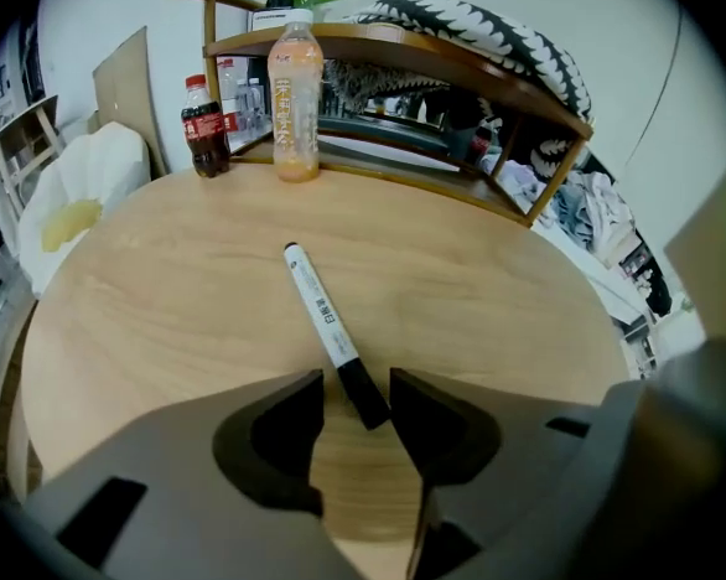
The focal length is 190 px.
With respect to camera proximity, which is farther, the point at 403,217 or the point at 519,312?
the point at 403,217

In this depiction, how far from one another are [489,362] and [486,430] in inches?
4.58

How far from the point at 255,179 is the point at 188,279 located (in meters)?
0.195

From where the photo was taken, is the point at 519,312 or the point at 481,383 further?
the point at 519,312

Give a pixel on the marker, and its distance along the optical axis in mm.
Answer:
(323,321), 120 mm

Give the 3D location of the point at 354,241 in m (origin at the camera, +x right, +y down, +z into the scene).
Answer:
(-0.008, -0.050, 0.186)

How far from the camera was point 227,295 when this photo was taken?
0.129 m

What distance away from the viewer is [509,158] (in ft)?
1.314

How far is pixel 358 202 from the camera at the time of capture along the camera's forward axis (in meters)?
0.230

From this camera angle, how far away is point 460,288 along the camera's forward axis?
0.174 metres

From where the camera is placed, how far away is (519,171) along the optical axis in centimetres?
58.1

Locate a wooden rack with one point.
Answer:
(457, 70)

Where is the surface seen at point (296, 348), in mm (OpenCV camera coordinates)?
(-44, 40, 118)

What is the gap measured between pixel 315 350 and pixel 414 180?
31.8cm

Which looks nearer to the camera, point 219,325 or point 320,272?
point 219,325

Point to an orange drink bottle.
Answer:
(294,94)

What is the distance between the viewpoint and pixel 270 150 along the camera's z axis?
0.329 meters

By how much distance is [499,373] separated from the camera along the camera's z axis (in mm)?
128

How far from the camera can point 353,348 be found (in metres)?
0.113

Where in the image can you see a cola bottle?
[206, 127]

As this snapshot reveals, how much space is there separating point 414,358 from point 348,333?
0.164 feet
